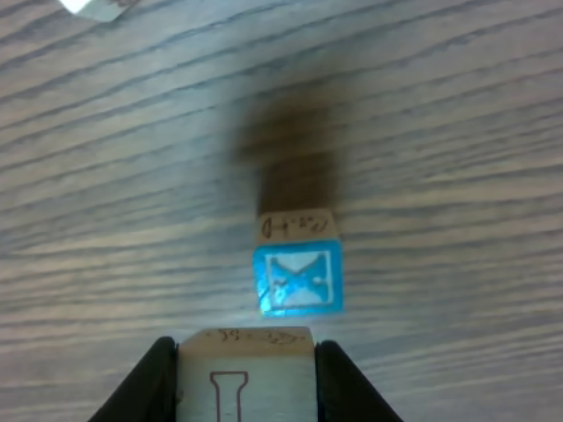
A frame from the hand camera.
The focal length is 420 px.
Can you tell if the surface at (333, 227) is more than 64 millimeters away from the camera?
Yes
Can you tell if the pale wooden cube near (245, 385) is more than 50 millimeters away from the camera?
Yes
Can you tell if the tower near (296, 279) is more than 60 millimeters away from the camera?
Yes
